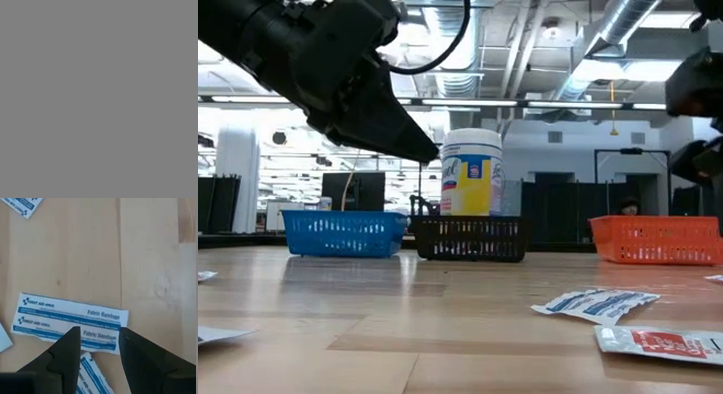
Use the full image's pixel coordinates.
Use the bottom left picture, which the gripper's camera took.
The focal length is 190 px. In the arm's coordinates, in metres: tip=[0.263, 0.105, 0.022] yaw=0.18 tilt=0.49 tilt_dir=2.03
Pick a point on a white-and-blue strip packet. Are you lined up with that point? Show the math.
White-and-blue strip packet: pixel (65, 315)
Spot straight below the gripper: (102, 331)
Gap right in the picture: about -0.028 m
Gap up in the picture: about 0.012 m
Picture right, in the arm's axes = (cos(yaw), sin(yaw)) = (cos(0.18), sin(0.18)) = (0.984, 0.179)
Picture up, in the arm's axes = (-sin(yaw), cos(yaw)) = (-0.179, 0.984)
Move = gap right * picture right + gap up * picture up = -0.028 * (0.984, 0.179) + 0.012 * (-0.179, 0.984) = (-0.030, 0.007) m
New position = tip + move = (0.263, 0.105) + (-0.030, 0.007) = (0.233, 0.112) m
Length of the move = sqrt((-0.030)^2 + 0.007^2) = 0.031 m
Lined up (within 0.02 m)? 0.031 >= 0.02, so no
